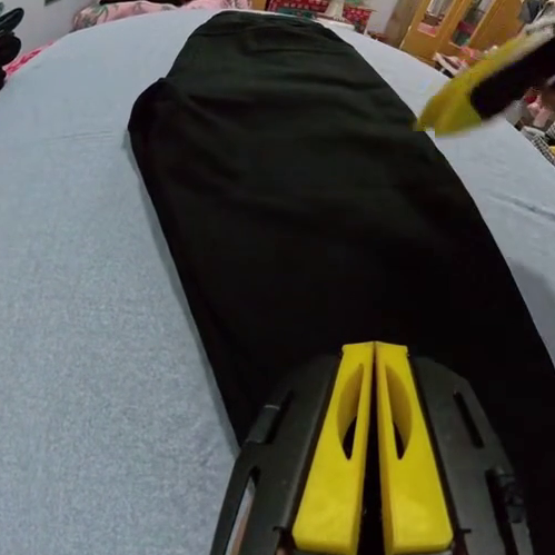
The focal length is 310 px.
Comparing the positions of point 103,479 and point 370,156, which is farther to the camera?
point 370,156

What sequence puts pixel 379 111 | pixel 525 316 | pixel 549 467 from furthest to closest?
1. pixel 379 111
2. pixel 525 316
3. pixel 549 467

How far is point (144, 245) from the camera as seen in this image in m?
0.20

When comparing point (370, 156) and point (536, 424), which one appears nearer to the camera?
point (536, 424)

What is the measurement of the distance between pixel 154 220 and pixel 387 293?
16.0cm

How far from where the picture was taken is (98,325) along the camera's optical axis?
17.0 cm

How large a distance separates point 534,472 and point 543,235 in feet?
0.86

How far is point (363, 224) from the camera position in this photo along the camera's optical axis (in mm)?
192

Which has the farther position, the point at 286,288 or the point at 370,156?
the point at 370,156

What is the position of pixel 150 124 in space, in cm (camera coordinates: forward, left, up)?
(26.1, 11.5, 13.6)

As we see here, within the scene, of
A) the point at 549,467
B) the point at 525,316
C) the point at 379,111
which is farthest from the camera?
the point at 379,111

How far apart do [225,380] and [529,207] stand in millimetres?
369

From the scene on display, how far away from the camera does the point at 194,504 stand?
0.406 ft

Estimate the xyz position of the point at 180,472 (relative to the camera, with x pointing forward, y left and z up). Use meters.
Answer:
(0.132, 0.052, -0.088)

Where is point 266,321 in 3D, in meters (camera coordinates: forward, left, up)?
(0.156, 0.006, -0.021)

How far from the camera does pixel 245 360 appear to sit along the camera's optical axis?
0.15m

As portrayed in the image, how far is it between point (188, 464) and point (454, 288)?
0.18 m

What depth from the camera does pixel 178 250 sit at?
185 mm

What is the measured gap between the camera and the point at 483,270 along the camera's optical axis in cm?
19.1

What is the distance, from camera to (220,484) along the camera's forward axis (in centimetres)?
13.0

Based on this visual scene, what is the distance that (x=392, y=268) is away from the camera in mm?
178

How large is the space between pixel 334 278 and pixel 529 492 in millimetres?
170

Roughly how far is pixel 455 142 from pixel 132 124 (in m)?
0.35
